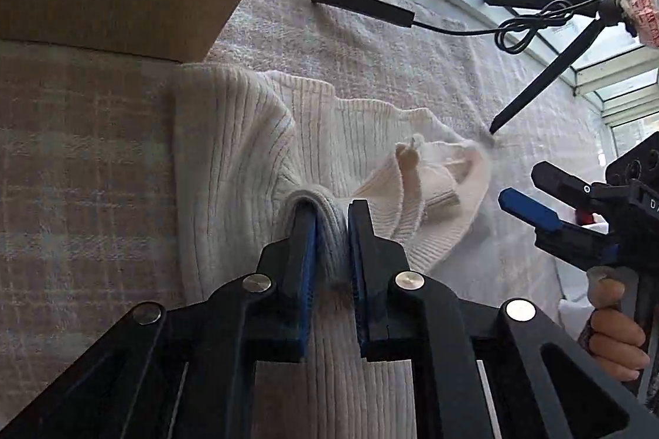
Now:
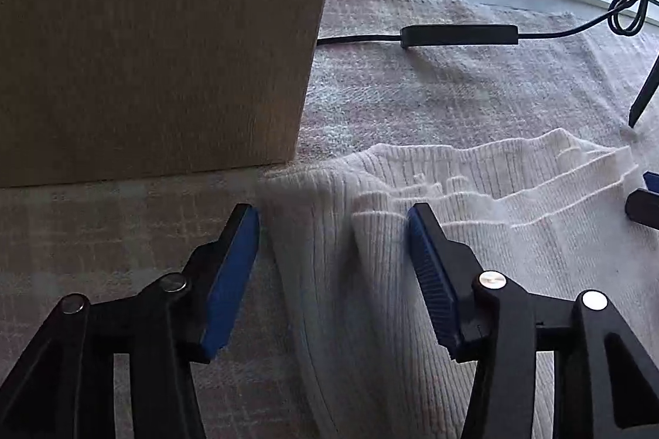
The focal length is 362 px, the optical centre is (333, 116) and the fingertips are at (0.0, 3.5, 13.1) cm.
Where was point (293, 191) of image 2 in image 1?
[205, 84]
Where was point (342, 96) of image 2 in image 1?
[253, 24]
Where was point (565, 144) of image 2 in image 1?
[428, 122]
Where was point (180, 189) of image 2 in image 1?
[101, 65]
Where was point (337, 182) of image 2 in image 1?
[242, 85]
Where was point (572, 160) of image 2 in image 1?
[430, 137]
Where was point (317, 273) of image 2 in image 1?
[211, 158]
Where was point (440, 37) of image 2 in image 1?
[346, 2]
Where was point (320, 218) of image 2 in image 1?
[223, 110]
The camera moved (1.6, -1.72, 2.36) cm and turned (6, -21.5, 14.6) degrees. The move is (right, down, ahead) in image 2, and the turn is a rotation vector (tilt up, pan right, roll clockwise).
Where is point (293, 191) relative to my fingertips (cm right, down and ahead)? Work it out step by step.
Same point in image 1: (205, 84)
Lens distortion: small
Corrected for the turn = (205, 84) rotated by (-6, 21.5, -14.6) degrees = (346, 137)
Disparity in y = 137 − 191 = -54 px
Pixels from centre = 137 − 116 = 21 px
Depth = (focal length × move down − pixels from centre × move ahead) ÷ disparity = (362 × (-1.72) − 21 × 2.36) ÷ (-54) = (-622.64 − 49.56) ÷ (-54) = -672.2 ÷ (-54) = 12.4 cm
Right of the camera = (x − centre x) × depth ÷ focal length = (293 − 333) × 12.4 ÷ 362 = -1.4 cm
Down from the camera = (y − centre y) × depth ÷ focal length = (191 − 116) × 12.4 ÷ 362 = 2.6 cm
Offset = (right, down, depth) − fingertips = (-1.4, 2.6, 12.4) − (0.0, 3.5, 13.1) = (-1.4, -0.9, -0.7) cm
Between the fingers? yes
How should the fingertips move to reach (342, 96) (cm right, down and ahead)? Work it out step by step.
Same point in image 1: (253, 24)
Lens distortion: too large to triangulate
Depth by eye ≈ 17.7 cm
Right of the camera = (x − centre x) × depth ÷ focal length = (342 − 333) × 17.7 ÷ 362 = 0.4 cm
Down from the camera = (y − centre y) × depth ÷ focal length = (96 − 116) × 17.7 ÷ 362 = -1.0 cm
Offset = (right, down, depth) − fingertips = (0.4, -1.0, 17.7) − (0.0, 3.5, 13.1) = (0.4, -4.5, 4.6) cm
Between the fingers? no
